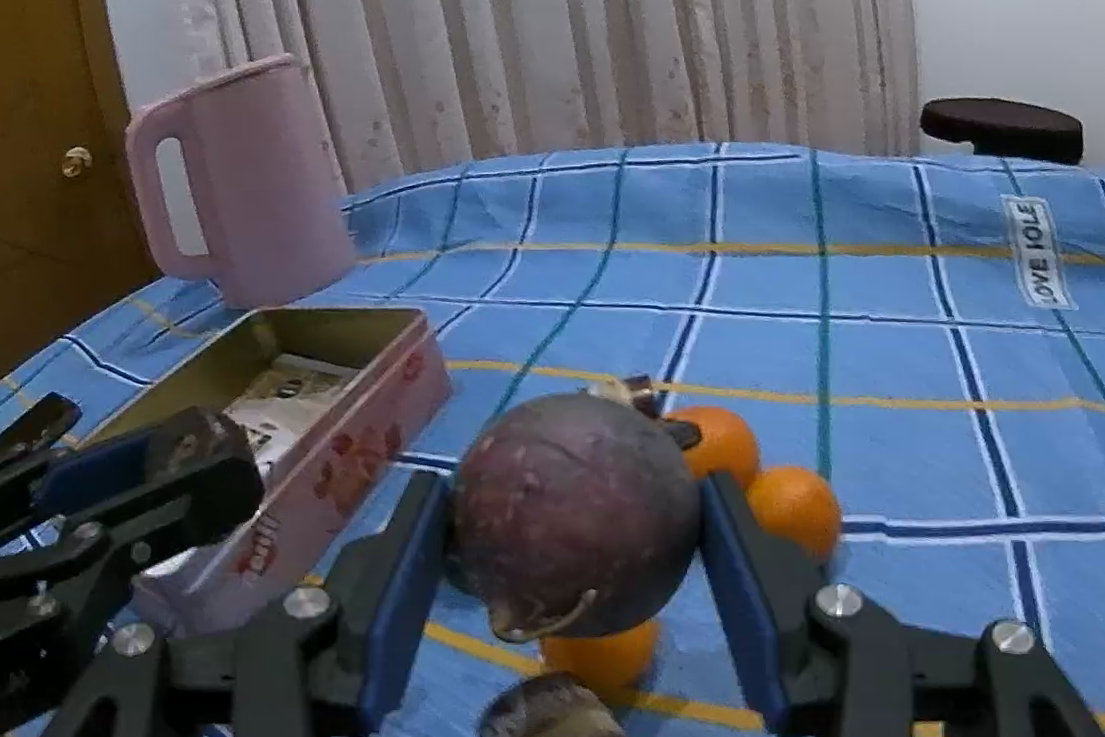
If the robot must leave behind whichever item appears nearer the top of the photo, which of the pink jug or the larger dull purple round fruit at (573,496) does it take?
the larger dull purple round fruit
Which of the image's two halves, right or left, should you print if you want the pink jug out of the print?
right
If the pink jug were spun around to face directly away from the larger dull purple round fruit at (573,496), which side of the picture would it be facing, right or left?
left
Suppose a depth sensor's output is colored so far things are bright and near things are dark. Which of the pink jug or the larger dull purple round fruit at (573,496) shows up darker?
the larger dull purple round fruit
